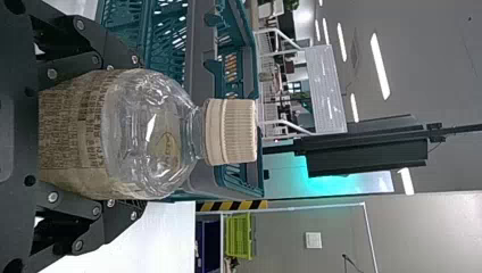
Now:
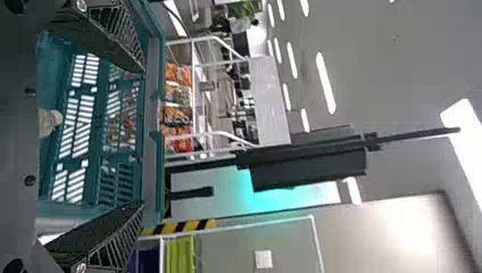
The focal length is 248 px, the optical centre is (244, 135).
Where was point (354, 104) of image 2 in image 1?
[412, 89]
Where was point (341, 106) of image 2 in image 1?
[396, 92]
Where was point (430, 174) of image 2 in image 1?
out of view
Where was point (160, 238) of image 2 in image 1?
[221, 213]
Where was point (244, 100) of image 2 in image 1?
[288, 84]
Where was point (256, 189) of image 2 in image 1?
[311, 174]
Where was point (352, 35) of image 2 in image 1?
[415, 14]
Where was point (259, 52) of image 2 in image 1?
[305, 33]
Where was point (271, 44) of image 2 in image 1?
[318, 25]
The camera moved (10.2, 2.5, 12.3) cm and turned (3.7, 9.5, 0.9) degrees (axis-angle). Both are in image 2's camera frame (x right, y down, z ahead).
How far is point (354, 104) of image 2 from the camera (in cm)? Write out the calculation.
Same point in image 1: (412, 89)
Lens distortion: small
Corrected for the turn = (412, 89) rotated by (-3.7, -9.5, -0.9) degrees = (356, 107)
Disparity in y = 107 - 104 = 3 px, too small to triangulate
Depth by eye ≈ 369.3 cm
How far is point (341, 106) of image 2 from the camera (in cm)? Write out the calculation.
Same point in image 1: (396, 92)
Lens distortion: small
Corrected for the turn = (396, 92) rotated by (-3.7, -9.5, -0.9) degrees = (343, 109)
Disparity in y = 109 - 106 = 3 px, too small to triangulate
Depth by eye ≈ 421.0 cm
